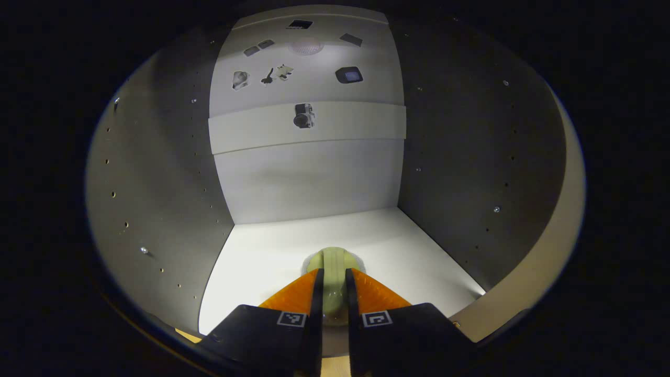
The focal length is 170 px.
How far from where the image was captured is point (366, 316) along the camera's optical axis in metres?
0.061

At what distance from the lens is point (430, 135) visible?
0.222 m

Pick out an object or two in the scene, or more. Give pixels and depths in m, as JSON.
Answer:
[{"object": "shelf strip", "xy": [310, 132], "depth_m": 0.262}, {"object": "cabinet floor", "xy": [261, 262], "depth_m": 0.223}, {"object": "white cabinet", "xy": [314, 177], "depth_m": 0.299}]

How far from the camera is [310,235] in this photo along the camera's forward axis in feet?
0.949

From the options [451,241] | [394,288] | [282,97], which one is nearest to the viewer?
[394,288]

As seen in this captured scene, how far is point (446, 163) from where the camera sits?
0.201 m

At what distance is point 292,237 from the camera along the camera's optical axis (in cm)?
28.5

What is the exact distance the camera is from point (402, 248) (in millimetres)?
244

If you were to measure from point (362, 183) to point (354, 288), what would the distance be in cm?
24.1

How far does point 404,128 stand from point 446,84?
13.9 centimetres

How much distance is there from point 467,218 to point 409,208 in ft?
0.504

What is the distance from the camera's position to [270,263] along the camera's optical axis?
0.726 ft

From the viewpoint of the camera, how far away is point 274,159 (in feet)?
0.893

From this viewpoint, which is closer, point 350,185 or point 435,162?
point 435,162

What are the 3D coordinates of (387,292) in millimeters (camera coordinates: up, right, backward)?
(-79, 37, -91)

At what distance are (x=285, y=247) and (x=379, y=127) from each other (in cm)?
29.0

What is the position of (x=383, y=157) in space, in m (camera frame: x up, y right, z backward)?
(0.072, 0.096, -0.302)

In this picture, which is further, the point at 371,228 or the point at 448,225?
the point at 371,228
